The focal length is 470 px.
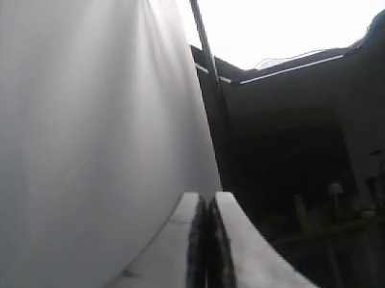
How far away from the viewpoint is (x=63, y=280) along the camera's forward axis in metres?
0.714

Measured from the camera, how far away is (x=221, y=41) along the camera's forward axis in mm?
828

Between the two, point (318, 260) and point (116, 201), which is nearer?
point (116, 201)

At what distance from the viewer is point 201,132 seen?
2.445ft

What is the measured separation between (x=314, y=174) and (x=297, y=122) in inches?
17.04

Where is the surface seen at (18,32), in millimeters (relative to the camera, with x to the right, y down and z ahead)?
(-260, -167, 713)

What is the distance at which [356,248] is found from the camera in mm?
3512

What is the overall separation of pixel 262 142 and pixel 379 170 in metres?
0.935

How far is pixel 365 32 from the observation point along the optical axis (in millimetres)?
840

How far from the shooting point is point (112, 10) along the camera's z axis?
29.75 inches

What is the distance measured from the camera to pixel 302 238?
3454mm

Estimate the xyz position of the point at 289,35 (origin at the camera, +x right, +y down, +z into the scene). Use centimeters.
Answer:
(17.5, -19.8, 85.4)

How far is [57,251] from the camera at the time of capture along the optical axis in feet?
2.332

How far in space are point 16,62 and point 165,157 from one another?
0.263 m

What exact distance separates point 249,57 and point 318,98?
10.381 ft

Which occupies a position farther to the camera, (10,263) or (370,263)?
(370,263)
